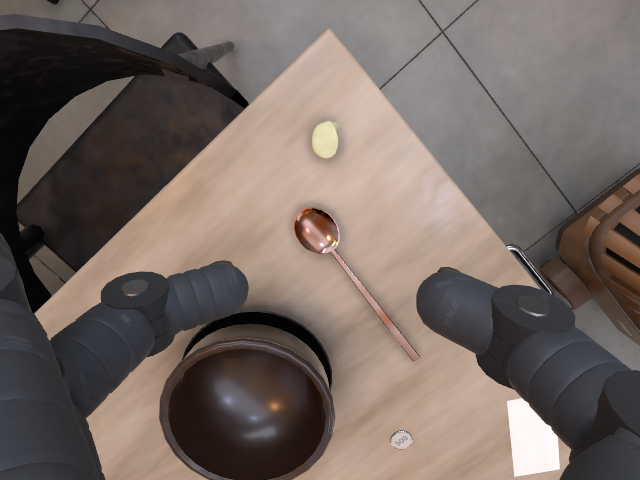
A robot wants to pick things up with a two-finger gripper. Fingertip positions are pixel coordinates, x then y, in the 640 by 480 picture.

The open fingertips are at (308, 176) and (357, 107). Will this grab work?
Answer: Yes

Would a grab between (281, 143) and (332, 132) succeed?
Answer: No

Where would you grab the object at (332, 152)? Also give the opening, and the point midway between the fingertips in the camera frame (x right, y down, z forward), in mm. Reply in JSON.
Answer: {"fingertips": [[300, 139], [349, 140]], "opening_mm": 46, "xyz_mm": [4, -95, 412]}

